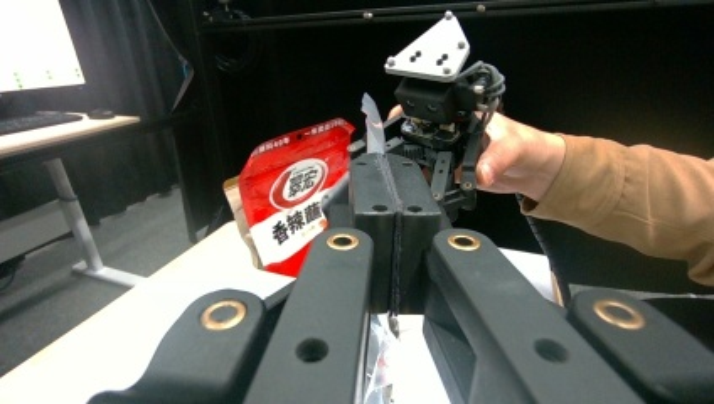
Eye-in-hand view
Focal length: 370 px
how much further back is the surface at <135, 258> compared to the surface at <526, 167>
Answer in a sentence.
I'd say 1501 millimeters.
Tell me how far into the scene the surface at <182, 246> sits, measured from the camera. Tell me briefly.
Around 1923 millimeters.
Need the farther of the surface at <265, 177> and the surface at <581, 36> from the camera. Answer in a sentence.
The surface at <581, 36> is the more distant one.
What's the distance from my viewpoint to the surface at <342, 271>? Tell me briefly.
Approximately 69 millimeters.
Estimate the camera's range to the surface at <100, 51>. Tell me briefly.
2083 millimeters.
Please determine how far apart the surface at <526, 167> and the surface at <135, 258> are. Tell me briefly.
Straight line: 1994 millimeters.
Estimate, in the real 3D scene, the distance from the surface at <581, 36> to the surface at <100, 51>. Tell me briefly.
Somewhere around 2402 millimeters.
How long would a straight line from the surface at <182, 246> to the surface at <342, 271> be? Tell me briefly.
Estimated: 2080 millimeters.
